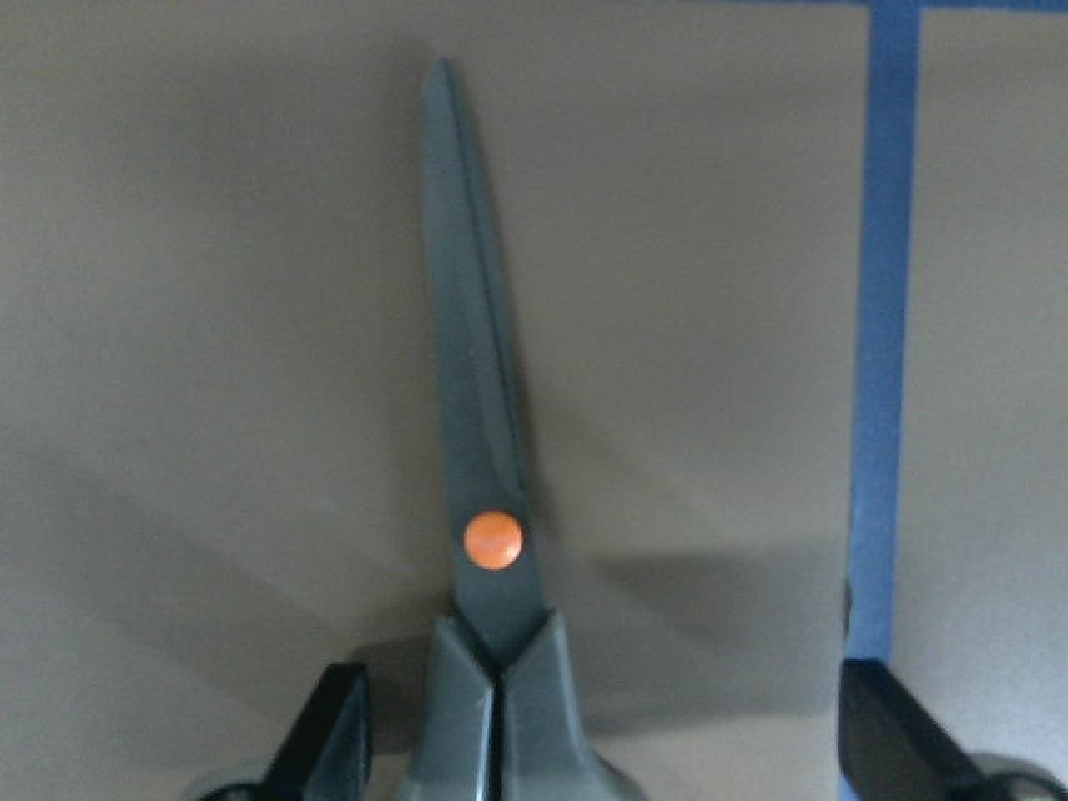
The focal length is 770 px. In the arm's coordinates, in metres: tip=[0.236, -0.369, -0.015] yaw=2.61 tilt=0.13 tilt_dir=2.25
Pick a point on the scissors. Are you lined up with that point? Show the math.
Scissors: at (503, 738)
Where the gripper would land: (598, 680)
Gap right in the picture: about -0.021 m
Gap up in the picture: about -0.002 m
Picture right, in the arm's axes = (cos(yaw), sin(yaw)) = (cos(2.61), sin(2.61)) = (-0.862, 0.507)
Picture up, in the arm's axes = (-sin(yaw), cos(yaw)) = (-0.507, -0.862)
Move = gap right * picture right + gap up * picture up = -0.021 * (-0.862, 0.507) + (-0.002) * (-0.507, -0.862) = (0.019, -0.009) m
Goal = tip + move = (0.236, -0.369) + (0.019, -0.009) = (0.255, -0.378) m
Length of the move = sqrt(0.019^2 + (-0.009)^2) = 0.021 m
Lined up (within 0.02 m)? 0.021 >= 0.02, so no
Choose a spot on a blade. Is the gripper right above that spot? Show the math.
Blade: at (498, 601)
Where the gripper would land: (598, 680)
Gap right in the picture: about -0.021 m
Gap up in the picture: about 0.025 m
Picture right, in the arm's axes = (cos(yaw), sin(yaw)) = (cos(2.61), sin(2.61)) = (-0.862, 0.507)
Picture up, in the arm's axes = (-sin(yaw), cos(yaw)) = (-0.507, -0.862)
Move = gap right * picture right + gap up * picture up = -0.021 * (-0.862, 0.507) + 0.025 * (-0.507, -0.862) = (0.005, -0.032) m
Goal = tip + move = (0.236, -0.369) + (0.005, -0.032) = (0.241, -0.401) m
Length of the move = sqrt(0.005^2 + (-0.032)^2) = 0.032 m
Lined up (within 0.02 m)? 0.032 >= 0.02, so no
